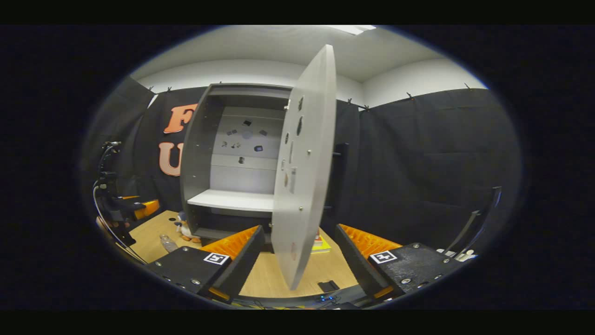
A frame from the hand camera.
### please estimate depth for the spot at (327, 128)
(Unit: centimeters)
15.0

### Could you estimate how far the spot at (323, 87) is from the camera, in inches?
6.0

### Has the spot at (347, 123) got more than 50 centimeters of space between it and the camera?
yes

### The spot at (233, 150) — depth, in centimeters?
73.3

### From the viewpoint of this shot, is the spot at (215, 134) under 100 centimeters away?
yes

